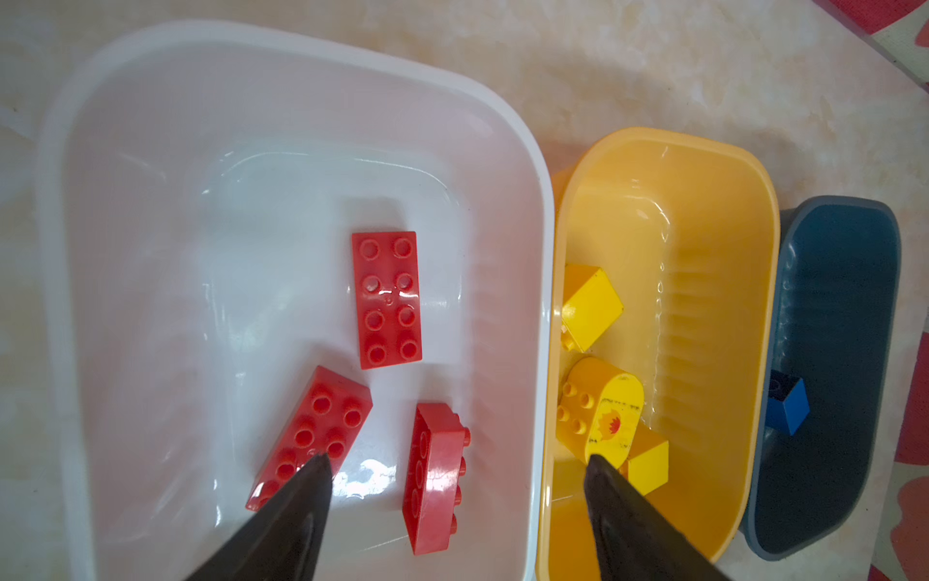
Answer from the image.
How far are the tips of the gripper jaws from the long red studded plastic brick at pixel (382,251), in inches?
4.0
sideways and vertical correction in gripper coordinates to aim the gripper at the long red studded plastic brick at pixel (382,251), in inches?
1.4 to the left; 1.2 up
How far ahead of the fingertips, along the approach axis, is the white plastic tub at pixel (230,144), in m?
0.097
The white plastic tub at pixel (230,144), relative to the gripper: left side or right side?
left
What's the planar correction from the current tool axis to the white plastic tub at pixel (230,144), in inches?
4.0 to the left; 3.0 up
